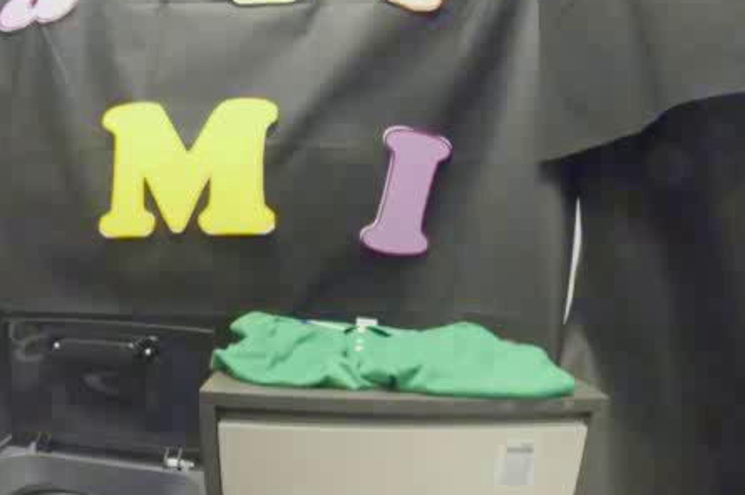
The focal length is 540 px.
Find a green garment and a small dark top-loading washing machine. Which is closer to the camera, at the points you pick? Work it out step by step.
Green garment: pixel (451, 358), depth: about 53.8 cm
Small dark top-loading washing machine: pixel (79, 492), depth: about 70.8 cm
Compare the depths: 53.8 < 70.8
Closer to the camera: green garment
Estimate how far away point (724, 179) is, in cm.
62.2
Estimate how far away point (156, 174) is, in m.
0.963
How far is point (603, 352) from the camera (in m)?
0.955
